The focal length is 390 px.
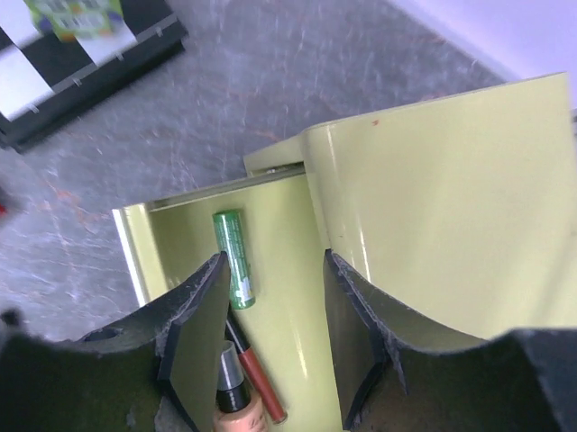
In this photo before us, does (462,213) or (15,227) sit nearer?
(462,213)

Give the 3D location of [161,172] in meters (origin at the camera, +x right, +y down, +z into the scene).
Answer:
(-0.109, -0.038, 0.334)

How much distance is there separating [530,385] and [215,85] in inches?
13.75

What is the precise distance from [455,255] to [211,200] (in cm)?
15.7

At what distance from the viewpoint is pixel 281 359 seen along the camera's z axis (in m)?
0.29

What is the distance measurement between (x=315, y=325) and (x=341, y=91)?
0.23 meters

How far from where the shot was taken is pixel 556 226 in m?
0.22

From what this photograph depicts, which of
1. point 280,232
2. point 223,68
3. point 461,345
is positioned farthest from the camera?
point 223,68

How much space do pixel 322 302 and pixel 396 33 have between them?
0.29 m

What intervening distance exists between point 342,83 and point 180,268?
0.24 m

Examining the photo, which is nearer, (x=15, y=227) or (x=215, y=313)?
(x=215, y=313)

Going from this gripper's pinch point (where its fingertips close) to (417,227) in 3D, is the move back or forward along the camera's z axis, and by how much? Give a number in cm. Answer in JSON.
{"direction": "forward", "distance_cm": 5.3}

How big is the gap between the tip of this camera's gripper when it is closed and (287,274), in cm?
14.1

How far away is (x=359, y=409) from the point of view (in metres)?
0.08

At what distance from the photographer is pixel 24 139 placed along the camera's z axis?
26.8cm

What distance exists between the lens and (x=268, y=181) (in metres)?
0.25

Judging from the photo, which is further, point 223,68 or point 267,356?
point 223,68

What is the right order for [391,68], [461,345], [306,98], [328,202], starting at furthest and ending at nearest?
[391,68] > [306,98] > [328,202] > [461,345]

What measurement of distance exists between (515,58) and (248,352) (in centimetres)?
44.4

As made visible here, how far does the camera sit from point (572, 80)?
45.7cm

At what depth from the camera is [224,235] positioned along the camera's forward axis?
26.3 centimetres

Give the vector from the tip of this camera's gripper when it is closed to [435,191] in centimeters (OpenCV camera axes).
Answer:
(8.1, -3.0, 5.2)

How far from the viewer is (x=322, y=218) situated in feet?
0.68

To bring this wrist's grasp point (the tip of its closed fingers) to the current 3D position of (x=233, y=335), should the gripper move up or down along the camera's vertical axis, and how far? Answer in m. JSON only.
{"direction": "down", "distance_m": 0.067}

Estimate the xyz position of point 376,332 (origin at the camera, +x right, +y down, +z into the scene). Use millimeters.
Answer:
(17, 22, 74)

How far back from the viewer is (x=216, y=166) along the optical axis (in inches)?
13.75

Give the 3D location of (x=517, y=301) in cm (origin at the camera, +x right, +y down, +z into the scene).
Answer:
(12.7, 4.8, 21.8)
